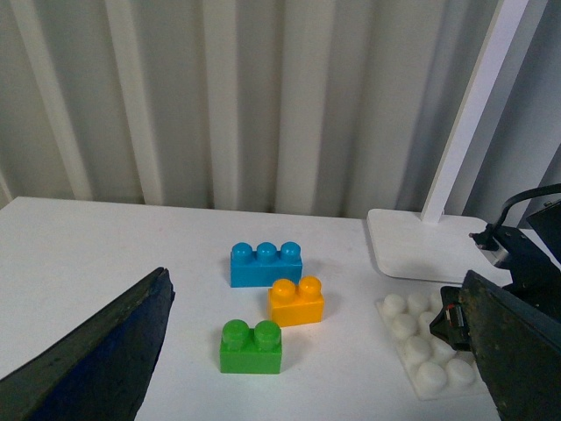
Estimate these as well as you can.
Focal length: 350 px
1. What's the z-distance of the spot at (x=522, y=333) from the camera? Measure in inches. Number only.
3.0
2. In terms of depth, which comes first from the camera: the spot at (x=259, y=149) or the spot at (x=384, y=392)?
spot at (x=384, y=392)
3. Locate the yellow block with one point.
(x=297, y=301)
